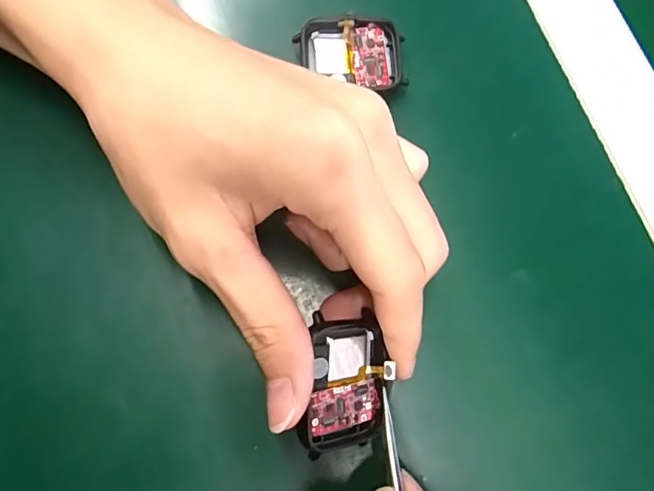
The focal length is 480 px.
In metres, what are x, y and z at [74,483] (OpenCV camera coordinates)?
(-0.092, 0.086, 0.175)

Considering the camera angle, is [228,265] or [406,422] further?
[406,422]

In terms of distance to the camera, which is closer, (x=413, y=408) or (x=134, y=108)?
(x=134, y=108)

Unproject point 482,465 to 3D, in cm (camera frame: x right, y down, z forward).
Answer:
(5.9, 8.3, 18.3)

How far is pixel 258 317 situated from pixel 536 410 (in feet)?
0.392

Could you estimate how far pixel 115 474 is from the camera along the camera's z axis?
0.176 meters

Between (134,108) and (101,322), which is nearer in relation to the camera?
(134,108)

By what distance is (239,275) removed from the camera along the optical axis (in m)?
0.150

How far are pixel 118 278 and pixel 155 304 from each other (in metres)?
0.019

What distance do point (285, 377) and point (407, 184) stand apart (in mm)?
72

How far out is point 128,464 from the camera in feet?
0.583

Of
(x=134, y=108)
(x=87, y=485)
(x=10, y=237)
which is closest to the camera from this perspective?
(x=134, y=108)

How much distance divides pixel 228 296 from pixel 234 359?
0.155 ft

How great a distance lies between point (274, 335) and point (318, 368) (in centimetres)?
2.2

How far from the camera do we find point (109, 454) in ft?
0.587

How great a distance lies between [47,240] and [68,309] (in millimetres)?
31

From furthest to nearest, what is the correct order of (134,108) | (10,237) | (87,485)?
(10,237) > (87,485) > (134,108)

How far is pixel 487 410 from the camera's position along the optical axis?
191 mm

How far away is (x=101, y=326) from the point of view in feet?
0.623

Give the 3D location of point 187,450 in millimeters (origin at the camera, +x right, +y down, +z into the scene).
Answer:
(-52, 76, 180)

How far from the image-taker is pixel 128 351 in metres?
0.189

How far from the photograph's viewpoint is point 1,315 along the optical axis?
0.188m

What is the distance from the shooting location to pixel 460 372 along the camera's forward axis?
0.638ft
